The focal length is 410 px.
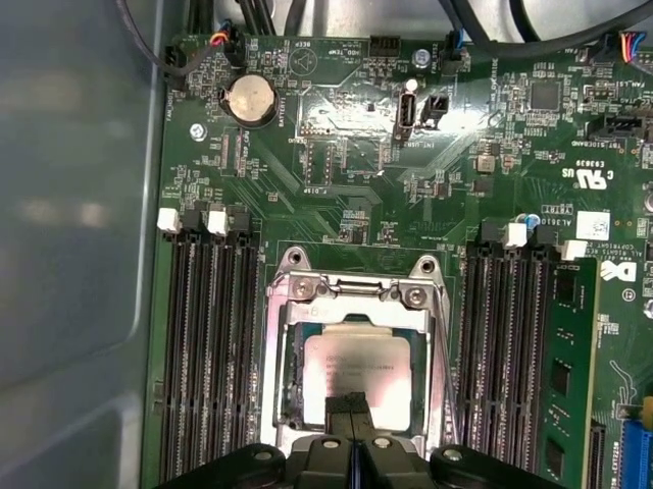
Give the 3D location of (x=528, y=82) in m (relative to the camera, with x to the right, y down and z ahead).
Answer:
(0.085, -0.070, 0.168)

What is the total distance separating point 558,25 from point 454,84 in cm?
6.0

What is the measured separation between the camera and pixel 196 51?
0.178 meters

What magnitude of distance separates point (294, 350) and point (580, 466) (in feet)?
0.359

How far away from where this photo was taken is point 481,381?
165mm

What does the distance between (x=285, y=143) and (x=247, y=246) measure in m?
0.048

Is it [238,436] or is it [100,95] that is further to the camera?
[238,436]

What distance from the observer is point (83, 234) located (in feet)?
0.442

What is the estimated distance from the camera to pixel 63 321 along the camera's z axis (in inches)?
5.04

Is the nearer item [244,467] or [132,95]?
[244,467]

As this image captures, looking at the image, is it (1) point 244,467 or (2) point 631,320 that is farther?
(2) point 631,320

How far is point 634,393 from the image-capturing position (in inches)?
6.43

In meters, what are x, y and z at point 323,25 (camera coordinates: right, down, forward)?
(0.000, -0.104, 0.188)

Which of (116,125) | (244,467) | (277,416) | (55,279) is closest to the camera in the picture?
(244,467)

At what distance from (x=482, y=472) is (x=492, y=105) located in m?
0.139

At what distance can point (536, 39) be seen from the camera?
0.170m

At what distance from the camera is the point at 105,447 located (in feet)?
0.520

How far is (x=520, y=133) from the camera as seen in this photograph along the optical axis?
168 mm

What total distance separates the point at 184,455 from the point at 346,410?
82 mm

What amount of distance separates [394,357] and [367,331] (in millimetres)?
15

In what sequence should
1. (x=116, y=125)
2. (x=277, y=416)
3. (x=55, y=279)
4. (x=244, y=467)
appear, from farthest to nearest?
1. (x=277, y=416)
2. (x=116, y=125)
3. (x=55, y=279)
4. (x=244, y=467)

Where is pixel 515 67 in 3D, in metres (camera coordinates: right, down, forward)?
(0.080, -0.076, 0.168)

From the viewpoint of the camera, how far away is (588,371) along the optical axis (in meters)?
0.134
